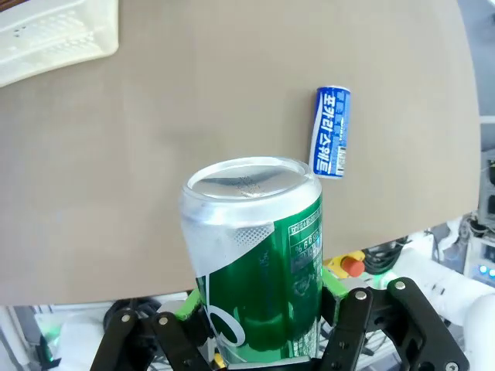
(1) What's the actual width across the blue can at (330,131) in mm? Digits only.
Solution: 51
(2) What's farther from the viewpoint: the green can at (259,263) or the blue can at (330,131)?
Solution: blue can
